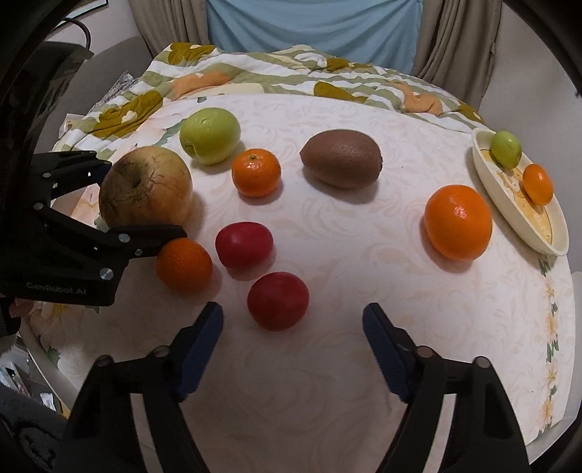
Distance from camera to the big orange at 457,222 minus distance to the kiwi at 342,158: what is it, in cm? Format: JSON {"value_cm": -3.0}
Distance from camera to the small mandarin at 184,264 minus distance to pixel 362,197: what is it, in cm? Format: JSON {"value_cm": -5.5}
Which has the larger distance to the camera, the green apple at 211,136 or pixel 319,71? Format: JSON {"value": "pixel 319,71"}
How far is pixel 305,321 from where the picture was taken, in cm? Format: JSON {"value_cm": 12.6}
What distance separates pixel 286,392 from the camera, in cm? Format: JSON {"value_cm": 10.7}
